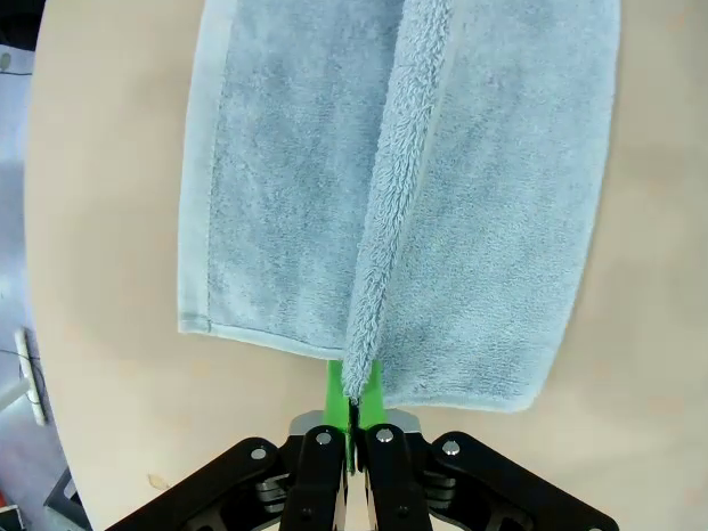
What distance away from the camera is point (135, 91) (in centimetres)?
18.4

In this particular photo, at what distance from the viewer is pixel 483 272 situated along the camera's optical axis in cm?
18.3

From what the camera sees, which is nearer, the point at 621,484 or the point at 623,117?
the point at 623,117

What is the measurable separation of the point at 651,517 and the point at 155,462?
1.246 ft

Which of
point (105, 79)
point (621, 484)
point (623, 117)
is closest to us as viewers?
point (623, 117)

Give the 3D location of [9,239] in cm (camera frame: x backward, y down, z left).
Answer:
(-124.8, -11.4, 138.3)

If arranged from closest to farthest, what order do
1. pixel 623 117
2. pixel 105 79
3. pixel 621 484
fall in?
pixel 623 117
pixel 105 79
pixel 621 484

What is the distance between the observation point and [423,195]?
0.174m

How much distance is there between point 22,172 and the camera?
1.167m

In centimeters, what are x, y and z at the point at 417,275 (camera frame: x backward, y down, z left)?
(-18.4, 0.4, -2.9)

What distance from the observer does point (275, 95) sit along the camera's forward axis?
0.575ft

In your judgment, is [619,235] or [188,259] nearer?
[619,235]

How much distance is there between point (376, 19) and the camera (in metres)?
0.161

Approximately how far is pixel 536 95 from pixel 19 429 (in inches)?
97.75

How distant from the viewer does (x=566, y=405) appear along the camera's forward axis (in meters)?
0.200

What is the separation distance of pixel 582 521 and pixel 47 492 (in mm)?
2759

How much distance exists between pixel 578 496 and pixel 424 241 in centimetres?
20.5

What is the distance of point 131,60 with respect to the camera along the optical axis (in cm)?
17.9

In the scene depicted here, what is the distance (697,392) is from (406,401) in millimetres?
193

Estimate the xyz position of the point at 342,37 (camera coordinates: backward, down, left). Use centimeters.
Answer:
(-16.5, -10.2, 0.5)

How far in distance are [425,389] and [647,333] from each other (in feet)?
0.418

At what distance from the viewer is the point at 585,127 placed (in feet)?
0.534

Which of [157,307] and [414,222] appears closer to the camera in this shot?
[414,222]
